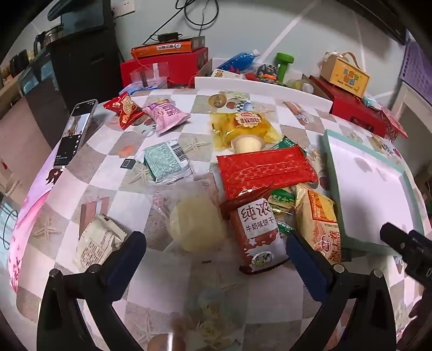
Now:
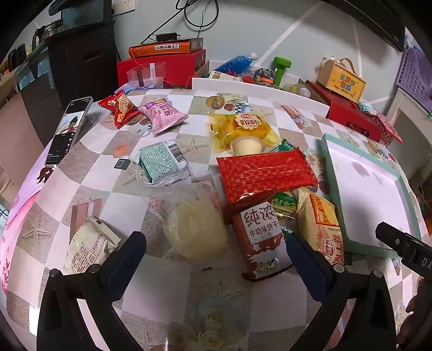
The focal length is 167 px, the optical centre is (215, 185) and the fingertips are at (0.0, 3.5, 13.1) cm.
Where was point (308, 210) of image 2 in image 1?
[305, 206]
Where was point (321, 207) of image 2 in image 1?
[318, 203]
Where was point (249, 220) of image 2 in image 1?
[246, 216]
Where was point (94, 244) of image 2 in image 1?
[102, 239]
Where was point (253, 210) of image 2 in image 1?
[250, 206]
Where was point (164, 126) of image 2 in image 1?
[167, 126]
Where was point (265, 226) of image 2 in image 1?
[261, 222]
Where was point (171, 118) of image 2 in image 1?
[174, 118]
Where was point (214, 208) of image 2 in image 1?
[212, 204]
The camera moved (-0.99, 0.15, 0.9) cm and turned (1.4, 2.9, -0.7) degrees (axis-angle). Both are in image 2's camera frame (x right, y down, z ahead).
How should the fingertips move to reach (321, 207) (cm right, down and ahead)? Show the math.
Same point in image 1: (318, 203)
Lens distortion: too large to triangulate
Estimated depth ≈ 15.5 cm
Right of the camera ≈ 11.6 cm
Down from the camera ≈ 2.4 cm
Offset = (right, down, depth) − fingertips = (11.6, 2.4, 15.5) − (0.0, 3.5, 13.1) = (11.6, -1.1, 2.4) cm
Between the fingers? no
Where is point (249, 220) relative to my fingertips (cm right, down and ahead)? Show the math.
Same point in image 1: (246, 216)
Lens distortion: too large to triangulate
Estimated depth ≈ 14.1 cm
Right of the camera = (x − centre x) × depth ÷ focal length = (249 − 215) × 14.1 ÷ 167 = 2.9 cm
Down from the camera = (y − centre y) × depth ÷ focal length = (220 − 185) × 14.1 ÷ 167 = 3.0 cm
Offset = (right, down, depth) − fingertips = (2.9, 3.0, 14.1) − (0.0, 3.5, 13.1) = (2.9, -0.5, 1.0) cm
Between the fingers? maybe
